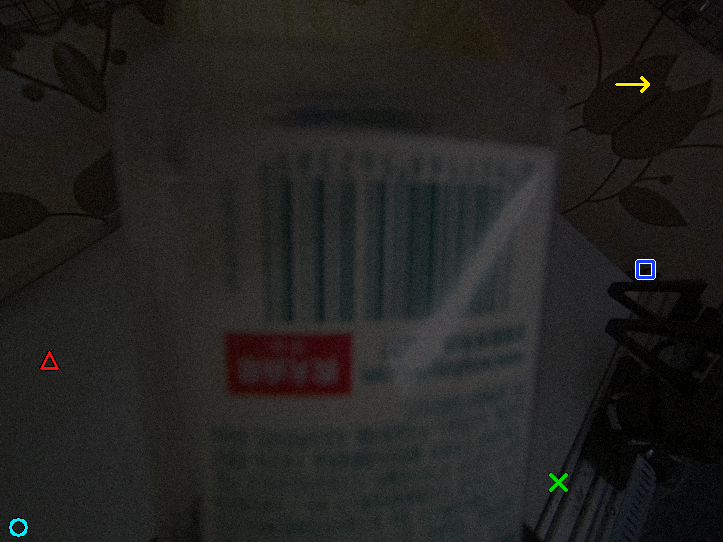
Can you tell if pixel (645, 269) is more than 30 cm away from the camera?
Yes.
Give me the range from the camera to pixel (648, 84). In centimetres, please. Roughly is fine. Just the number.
49
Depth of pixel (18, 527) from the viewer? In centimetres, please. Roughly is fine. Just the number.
31
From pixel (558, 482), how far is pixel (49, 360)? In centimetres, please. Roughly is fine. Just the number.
71
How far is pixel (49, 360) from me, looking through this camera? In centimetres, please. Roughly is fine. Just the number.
36
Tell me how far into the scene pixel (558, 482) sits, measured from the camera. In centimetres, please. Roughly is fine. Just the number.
46
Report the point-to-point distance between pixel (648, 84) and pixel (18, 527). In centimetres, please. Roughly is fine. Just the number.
99
